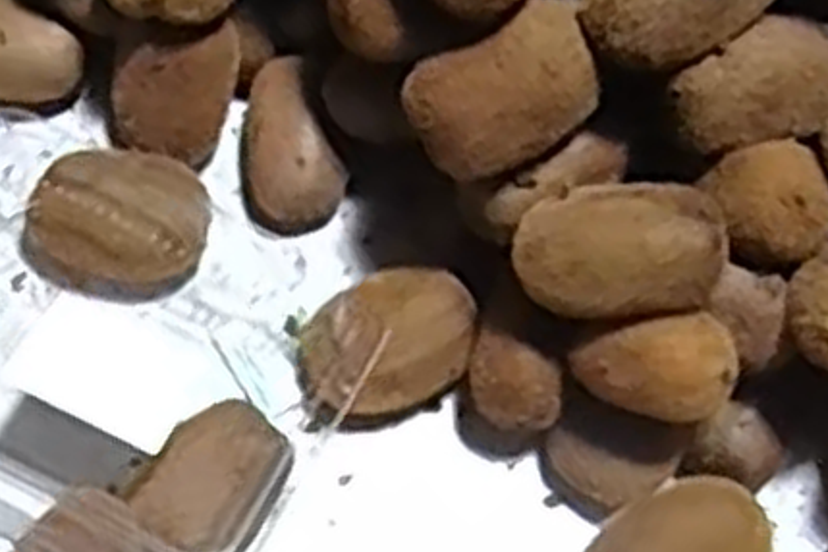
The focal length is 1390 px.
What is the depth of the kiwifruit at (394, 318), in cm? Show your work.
Edge pixels: (296, 339), (474, 339)
Real size ≈ 6.5 cm
Size in pixels = 474 - 296 = 178 px
Depth = focal length · real size / size in pixels = 1390 · 6.5 / 178 = 50.8 cm
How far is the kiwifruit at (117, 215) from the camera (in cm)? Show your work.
Edge pixels: (22, 223), (211, 223)
Real size ≈ 7.2 cm
Size in pixels = 211 - 22 = 189 px
Depth = focal length · real size / size in pixels = 1390 · 7.2 / 189 = 53.0 cm
